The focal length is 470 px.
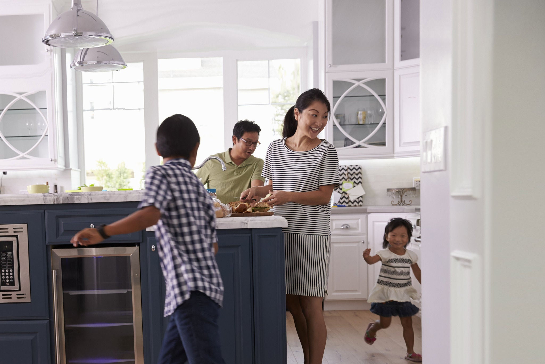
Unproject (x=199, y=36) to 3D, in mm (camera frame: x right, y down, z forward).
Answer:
(-727, -1459, 4750)

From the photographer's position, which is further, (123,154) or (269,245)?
(123,154)

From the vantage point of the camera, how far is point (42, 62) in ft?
14.4

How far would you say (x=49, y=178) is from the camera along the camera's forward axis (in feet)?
15.0

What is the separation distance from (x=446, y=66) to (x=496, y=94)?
175 mm

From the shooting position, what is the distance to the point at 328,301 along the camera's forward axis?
399cm

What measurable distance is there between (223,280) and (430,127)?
3.70 feet

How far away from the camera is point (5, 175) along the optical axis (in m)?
4.58

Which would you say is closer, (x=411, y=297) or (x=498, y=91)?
(x=498, y=91)

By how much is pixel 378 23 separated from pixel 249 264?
10.1 ft

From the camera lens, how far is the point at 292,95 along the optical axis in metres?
4.72

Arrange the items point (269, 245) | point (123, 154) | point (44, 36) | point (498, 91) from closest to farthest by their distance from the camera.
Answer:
point (498, 91), point (269, 245), point (44, 36), point (123, 154)

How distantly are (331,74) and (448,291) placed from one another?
3.25m

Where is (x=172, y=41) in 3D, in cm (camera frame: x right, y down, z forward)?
(-101, -141, 476)

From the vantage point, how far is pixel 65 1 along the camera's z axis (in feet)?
14.6

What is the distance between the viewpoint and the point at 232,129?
185 inches

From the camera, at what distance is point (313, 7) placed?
14.8 feet

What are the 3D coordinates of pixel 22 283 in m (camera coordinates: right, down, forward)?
(-1.14, 0.46, 2.17)

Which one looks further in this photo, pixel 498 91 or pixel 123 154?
pixel 123 154

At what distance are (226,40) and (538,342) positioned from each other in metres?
4.23

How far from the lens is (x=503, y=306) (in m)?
1.04

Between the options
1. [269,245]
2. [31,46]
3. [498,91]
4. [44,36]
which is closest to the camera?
[498,91]

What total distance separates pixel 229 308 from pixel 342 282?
6.94 ft
